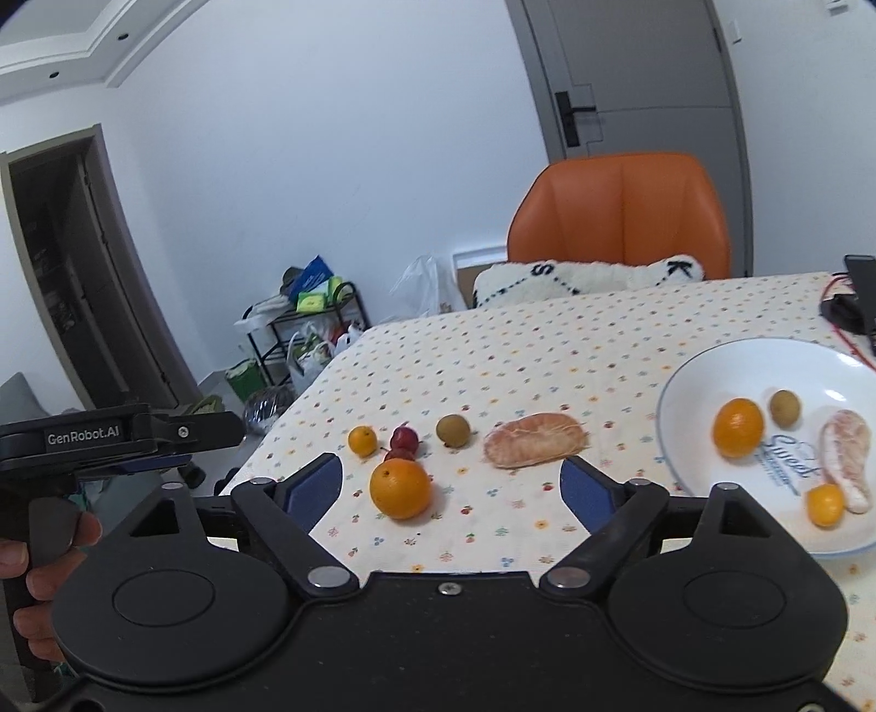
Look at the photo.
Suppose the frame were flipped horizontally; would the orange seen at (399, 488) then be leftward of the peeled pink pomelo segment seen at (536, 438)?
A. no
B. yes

A

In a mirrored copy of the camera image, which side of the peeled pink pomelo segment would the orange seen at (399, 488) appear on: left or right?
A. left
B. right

B

